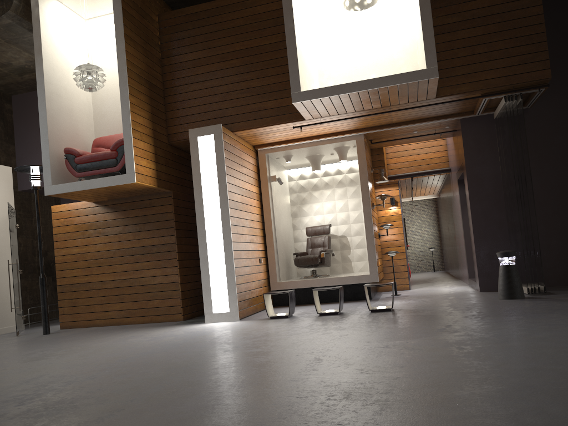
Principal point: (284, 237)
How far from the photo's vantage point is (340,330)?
554 centimetres

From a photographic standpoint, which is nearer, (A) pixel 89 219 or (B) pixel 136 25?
(B) pixel 136 25

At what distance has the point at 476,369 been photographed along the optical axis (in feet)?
10.7

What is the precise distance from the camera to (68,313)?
889cm

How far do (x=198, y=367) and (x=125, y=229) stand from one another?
5.03 meters

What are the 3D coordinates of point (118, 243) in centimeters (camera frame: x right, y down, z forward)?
(-291, 10, 866)

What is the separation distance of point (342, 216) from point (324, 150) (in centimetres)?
169

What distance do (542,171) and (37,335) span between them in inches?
352

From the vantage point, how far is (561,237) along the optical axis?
26.8 feet

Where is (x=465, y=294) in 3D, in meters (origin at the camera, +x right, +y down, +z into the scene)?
(3.08, 0.96, 8.32)

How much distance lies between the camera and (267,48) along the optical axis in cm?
806

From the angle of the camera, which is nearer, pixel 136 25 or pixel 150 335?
pixel 150 335

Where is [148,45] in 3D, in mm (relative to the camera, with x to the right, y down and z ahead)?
(-2248, -3189, 8145)

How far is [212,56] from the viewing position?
831cm

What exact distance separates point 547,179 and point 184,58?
6483 millimetres

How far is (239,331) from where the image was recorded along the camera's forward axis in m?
6.32

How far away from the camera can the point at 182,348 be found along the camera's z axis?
536cm

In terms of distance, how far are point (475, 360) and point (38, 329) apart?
8.55m

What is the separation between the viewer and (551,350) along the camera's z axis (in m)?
3.60

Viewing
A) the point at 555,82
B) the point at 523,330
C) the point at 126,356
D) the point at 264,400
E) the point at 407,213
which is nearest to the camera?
the point at 264,400

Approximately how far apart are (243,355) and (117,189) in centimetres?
430

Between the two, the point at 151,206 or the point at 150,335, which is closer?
the point at 150,335

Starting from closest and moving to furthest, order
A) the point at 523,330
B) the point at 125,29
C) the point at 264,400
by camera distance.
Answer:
the point at 264,400
the point at 523,330
the point at 125,29
